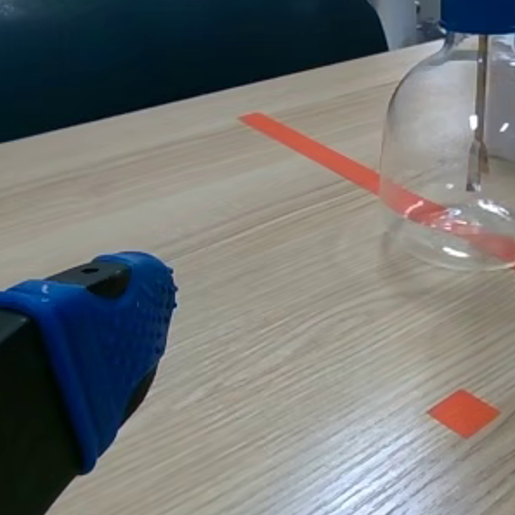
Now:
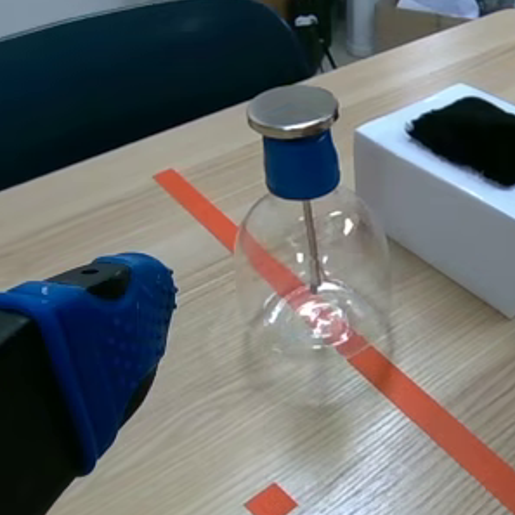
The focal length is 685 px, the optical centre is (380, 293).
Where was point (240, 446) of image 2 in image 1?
[403, 352]
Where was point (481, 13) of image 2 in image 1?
hidden
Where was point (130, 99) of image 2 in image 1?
[205, 55]
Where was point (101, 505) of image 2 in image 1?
[229, 413]
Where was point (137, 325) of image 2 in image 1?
on the gripper
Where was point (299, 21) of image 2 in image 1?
hidden
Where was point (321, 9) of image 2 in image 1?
hidden
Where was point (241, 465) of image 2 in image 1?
[411, 371]
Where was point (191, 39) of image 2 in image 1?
[270, 1]
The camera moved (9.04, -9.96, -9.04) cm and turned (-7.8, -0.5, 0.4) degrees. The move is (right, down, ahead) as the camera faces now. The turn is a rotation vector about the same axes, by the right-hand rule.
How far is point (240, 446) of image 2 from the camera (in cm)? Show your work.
Match in image 1: (403, 352)
Lens distortion: small
Without the rotation = (403, 352) rotated by (7.8, 0.5, -0.4) degrees = (409, 258)
Disparity in y = 258 - 446 = -188 px
Pixels from centre = 258 - 293 = -35 px
Depth = (focal length * move down - pixels from centre * move ahead) / disparity = (685 * (-9.96) - (-35) * (-9.04)) / (-188) = (-6822.6 - 316.4) / (-188) = -7139 / (-188) = 38.0 cm
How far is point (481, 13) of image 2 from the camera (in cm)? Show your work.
Match in image 1: hidden, so can't triangulate
Depth by eye ≈ 224.6 cm
